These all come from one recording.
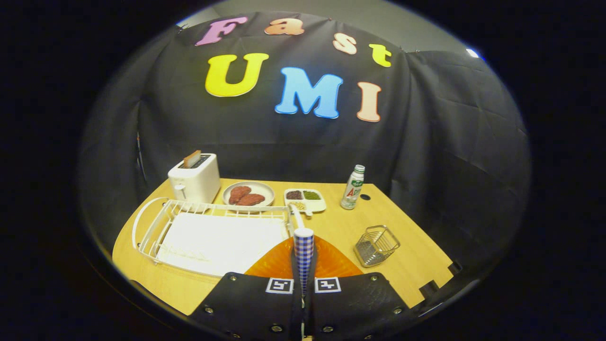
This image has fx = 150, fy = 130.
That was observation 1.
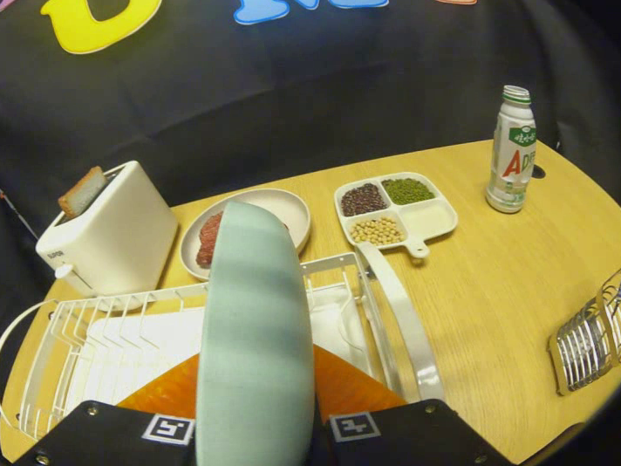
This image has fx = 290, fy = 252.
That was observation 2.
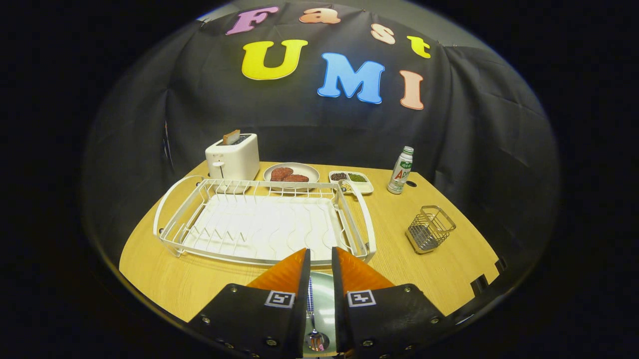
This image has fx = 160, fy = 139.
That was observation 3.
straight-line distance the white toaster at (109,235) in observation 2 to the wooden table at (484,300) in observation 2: 441 mm
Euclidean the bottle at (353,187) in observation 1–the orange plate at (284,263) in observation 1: 493 mm
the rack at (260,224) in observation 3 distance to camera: 356 mm
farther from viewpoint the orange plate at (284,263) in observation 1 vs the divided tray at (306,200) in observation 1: The divided tray
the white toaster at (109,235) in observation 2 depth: 281 mm
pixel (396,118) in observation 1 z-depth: 883 mm
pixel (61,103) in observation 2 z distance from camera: 412 mm
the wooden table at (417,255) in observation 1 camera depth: 336 mm
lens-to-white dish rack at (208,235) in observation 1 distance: 337 mm
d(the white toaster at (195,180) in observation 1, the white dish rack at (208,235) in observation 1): 186 mm
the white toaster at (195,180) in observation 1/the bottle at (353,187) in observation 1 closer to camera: The white toaster
